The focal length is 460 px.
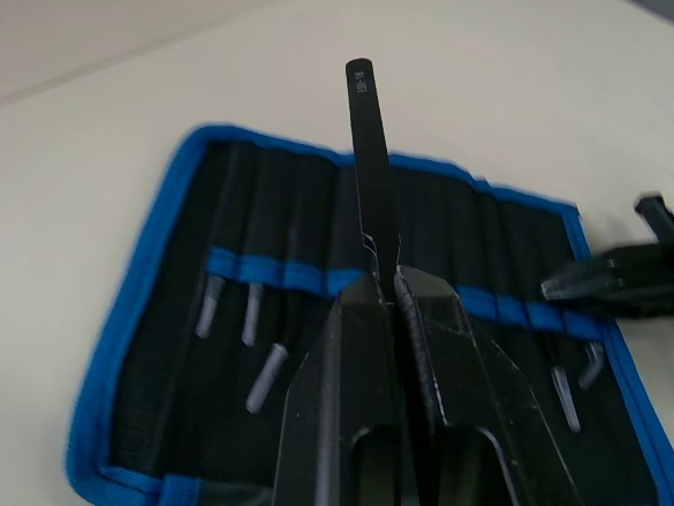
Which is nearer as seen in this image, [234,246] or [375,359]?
[375,359]

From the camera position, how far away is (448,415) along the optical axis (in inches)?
2.27

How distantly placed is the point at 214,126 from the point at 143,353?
119mm

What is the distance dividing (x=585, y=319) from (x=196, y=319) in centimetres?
17.4

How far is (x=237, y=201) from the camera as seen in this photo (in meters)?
0.207

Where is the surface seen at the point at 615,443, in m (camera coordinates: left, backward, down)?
(-0.114, -0.183, 0.078)

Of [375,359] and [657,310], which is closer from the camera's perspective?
[375,359]

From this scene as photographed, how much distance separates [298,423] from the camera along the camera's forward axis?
63 mm

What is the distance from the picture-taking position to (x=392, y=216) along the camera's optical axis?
0.343 ft

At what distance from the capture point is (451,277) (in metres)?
0.210

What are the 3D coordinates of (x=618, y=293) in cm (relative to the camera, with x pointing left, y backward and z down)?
(-12.0, -19.1, 1.7)

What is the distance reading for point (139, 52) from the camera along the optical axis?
25.2 cm

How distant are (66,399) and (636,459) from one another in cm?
21.1

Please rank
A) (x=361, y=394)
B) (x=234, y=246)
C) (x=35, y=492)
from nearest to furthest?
(x=361, y=394), (x=35, y=492), (x=234, y=246)

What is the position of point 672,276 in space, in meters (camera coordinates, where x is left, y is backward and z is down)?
(-0.144, -0.191, 0.010)

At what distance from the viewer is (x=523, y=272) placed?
221 mm

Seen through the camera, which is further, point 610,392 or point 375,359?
point 610,392

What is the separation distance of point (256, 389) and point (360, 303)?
0.333 ft

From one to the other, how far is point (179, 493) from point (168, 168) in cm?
13.1

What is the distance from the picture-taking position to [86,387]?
0.471 ft

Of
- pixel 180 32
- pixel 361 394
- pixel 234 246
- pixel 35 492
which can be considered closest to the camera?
pixel 361 394

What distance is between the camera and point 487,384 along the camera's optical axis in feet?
0.204

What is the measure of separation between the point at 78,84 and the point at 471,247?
0.214m
